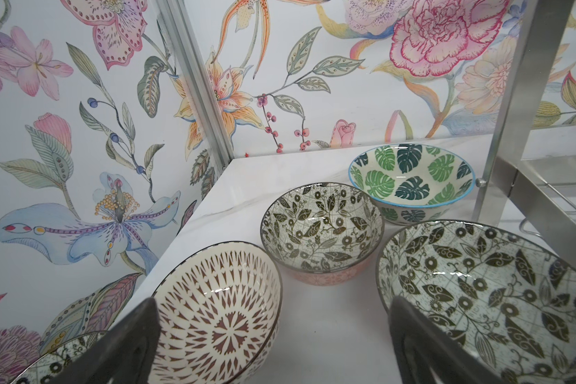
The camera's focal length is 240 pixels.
gripper has to go left to reach the floral bowl at column 508, row 300? No.
gripper pushed 2.2 cm where it points... still short of the floral bowl at column 508, row 300? Yes.
